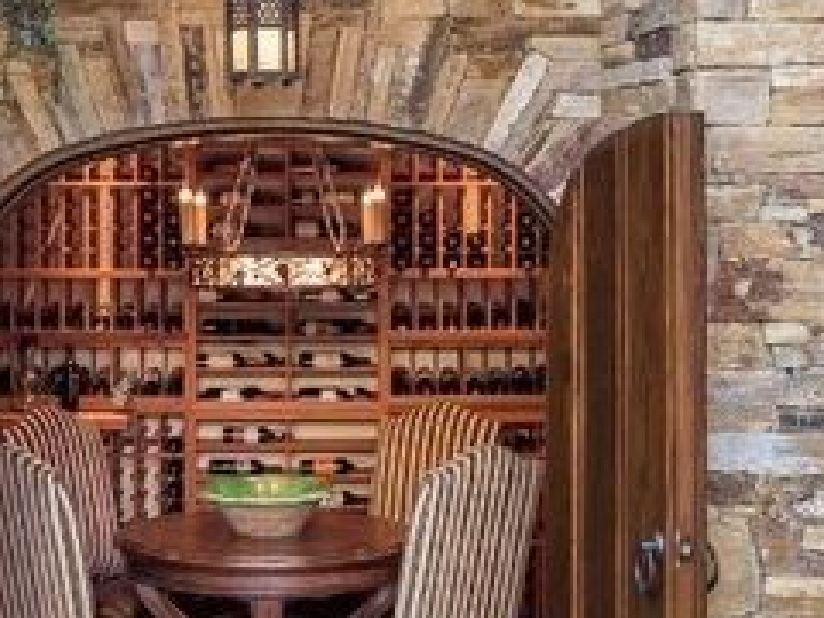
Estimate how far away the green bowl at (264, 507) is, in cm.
599.2
